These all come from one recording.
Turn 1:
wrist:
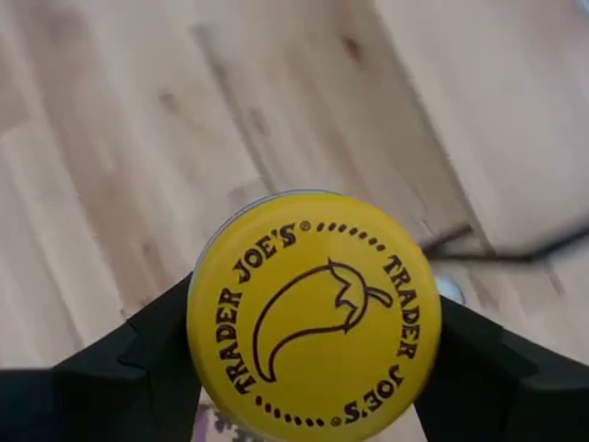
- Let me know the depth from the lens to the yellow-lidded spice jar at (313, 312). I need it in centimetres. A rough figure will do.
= 7
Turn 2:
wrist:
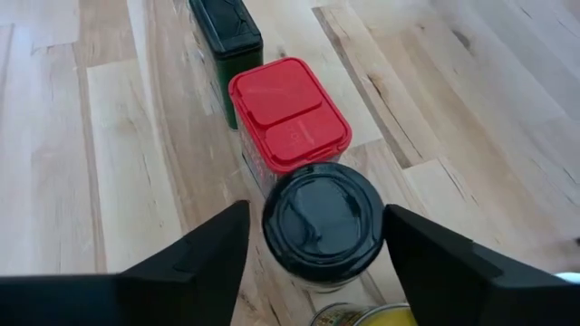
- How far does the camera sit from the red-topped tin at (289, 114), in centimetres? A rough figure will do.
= 15
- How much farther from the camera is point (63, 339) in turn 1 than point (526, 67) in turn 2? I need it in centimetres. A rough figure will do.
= 8
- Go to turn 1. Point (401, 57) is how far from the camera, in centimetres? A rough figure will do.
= 25
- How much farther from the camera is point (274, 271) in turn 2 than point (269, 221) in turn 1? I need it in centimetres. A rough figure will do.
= 12
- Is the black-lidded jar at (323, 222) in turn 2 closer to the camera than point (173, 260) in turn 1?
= yes
